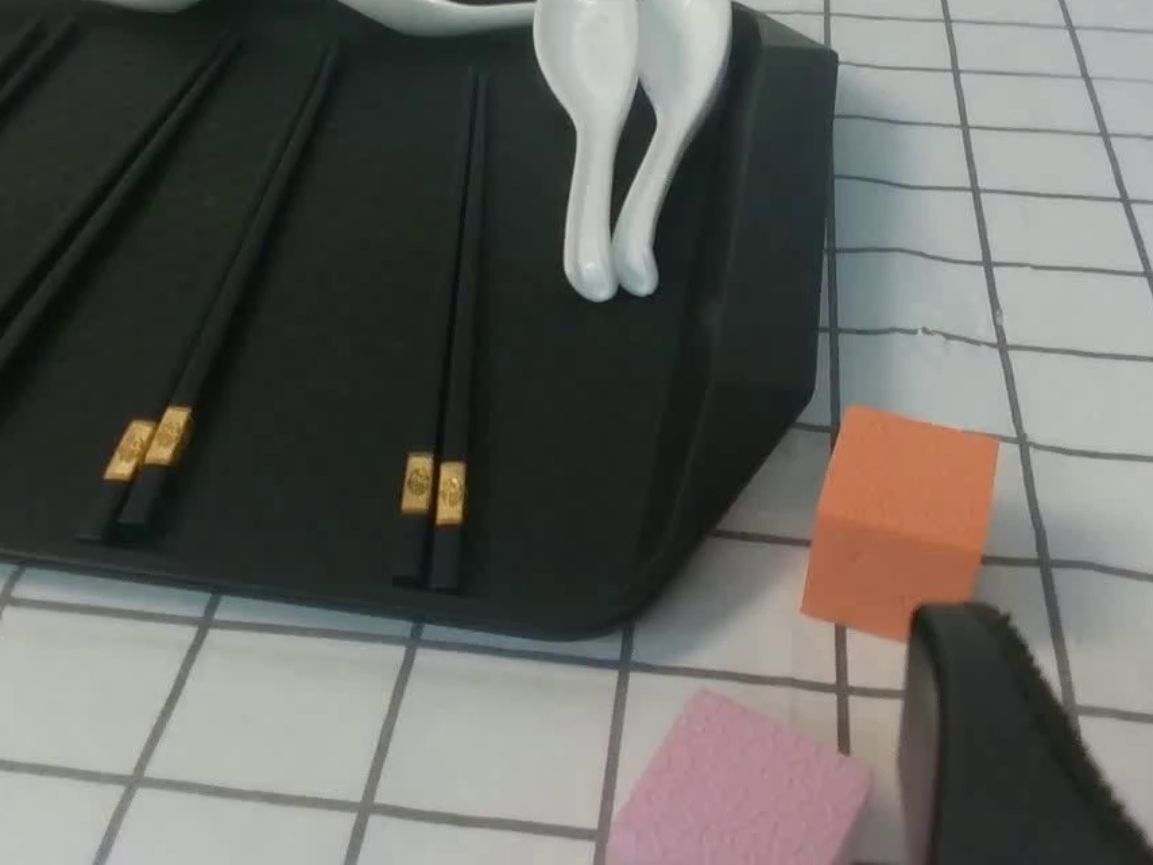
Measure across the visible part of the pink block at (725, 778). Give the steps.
Real size ~ 4.3 cm
Endpoints: (638, 778), (870, 778)
Apparent size = 870 - 638 = 232 px
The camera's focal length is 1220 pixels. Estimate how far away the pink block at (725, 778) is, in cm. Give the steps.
Distance = focal length * real size / apparent size = 1220 * 4.3 / 232 = 22.6 cm
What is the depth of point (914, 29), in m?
0.514
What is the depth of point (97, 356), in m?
0.366
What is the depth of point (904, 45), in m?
0.504
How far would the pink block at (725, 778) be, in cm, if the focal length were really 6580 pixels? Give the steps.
Distance = focal length * real size / apparent size = 6580 * 4.3 / 232 = 122.0 cm
